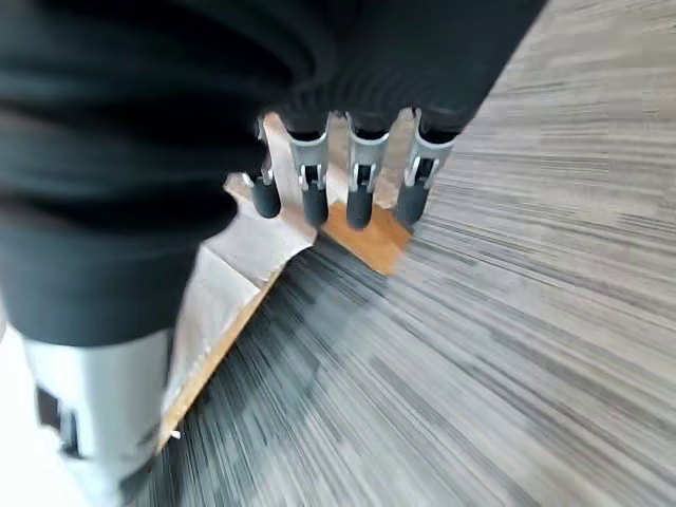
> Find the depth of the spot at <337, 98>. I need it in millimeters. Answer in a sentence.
In camera coordinates, the spot at <337, 98> has a depth of 77 millimeters.
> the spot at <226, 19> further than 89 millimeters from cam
no
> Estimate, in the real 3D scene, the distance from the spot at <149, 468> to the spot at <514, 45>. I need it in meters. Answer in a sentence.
The direct distance between the spot at <149, 468> and the spot at <514, 45> works out to 0.242 meters.
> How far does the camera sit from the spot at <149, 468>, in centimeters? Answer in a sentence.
Seen from the camera, the spot at <149, 468> lies at a depth of 18.9 centimeters.
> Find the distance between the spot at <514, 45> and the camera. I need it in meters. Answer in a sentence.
Seen from the camera, the spot at <514, 45> lies at a depth of 0.069 meters.
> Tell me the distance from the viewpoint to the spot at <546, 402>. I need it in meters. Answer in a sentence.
The z-distance from the camera to the spot at <546, 402> is 0.494 meters.
